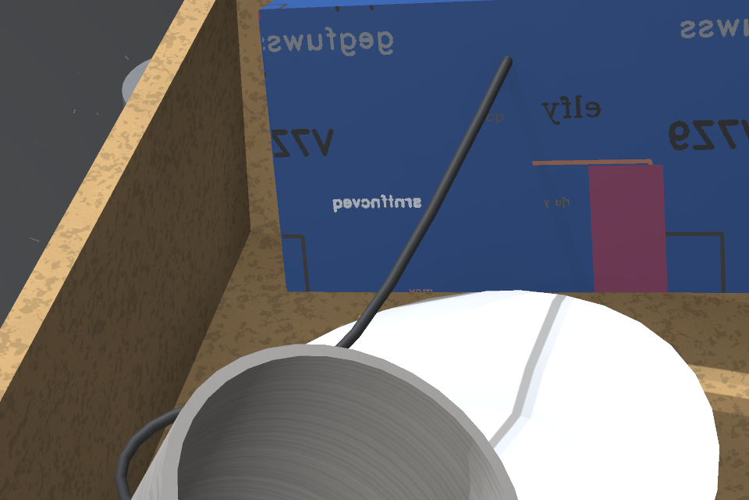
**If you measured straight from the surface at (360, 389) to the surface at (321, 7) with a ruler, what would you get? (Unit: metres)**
0.171

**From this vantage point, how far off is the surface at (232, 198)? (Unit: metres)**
0.660

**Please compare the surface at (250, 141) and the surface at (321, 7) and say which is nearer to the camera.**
surface at (321, 7)

